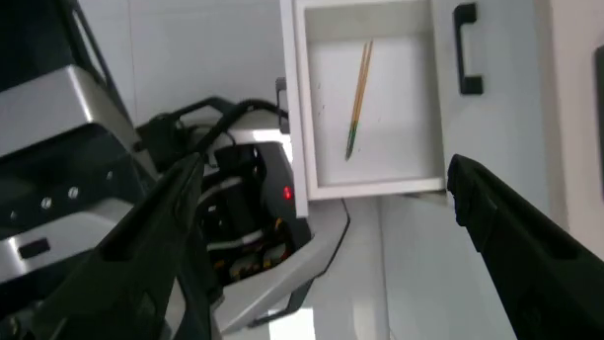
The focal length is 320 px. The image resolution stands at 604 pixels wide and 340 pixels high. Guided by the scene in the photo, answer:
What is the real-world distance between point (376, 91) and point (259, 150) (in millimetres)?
328

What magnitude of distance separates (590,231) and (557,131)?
3.05 inches

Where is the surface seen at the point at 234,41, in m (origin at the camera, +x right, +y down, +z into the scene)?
(-0.219, -0.413, 1.031)

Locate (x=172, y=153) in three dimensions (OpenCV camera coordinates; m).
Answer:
(-0.304, -0.038, 0.749)

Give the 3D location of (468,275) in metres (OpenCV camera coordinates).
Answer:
(0.221, 0.140, 0.423)

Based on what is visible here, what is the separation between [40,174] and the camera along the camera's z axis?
0.909 ft

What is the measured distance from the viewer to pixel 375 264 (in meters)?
0.977

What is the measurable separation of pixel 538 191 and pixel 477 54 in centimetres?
16.8

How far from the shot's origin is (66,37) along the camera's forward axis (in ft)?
0.867

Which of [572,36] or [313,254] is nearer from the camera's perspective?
[572,36]

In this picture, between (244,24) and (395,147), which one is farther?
(244,24)

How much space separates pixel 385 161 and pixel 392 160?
14 mm

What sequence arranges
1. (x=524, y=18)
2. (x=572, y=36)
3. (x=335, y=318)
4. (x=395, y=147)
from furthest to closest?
1. (x=335, y=318)
2. (x=395, y=147)
3. (x=524, y=18)
4. (x=572, y=36)

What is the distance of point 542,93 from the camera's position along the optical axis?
24.4 cm

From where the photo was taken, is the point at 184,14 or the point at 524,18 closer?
the point at 524,18

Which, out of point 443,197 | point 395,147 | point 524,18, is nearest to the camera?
point 524,18

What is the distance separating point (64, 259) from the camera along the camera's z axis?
28.0 cm

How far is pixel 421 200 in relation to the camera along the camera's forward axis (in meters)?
0.579

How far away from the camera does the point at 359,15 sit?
0.547 m

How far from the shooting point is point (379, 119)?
0.642 m

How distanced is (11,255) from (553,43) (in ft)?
1.539

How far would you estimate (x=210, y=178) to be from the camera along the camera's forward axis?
2.736 ft

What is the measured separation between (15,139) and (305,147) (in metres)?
0.344
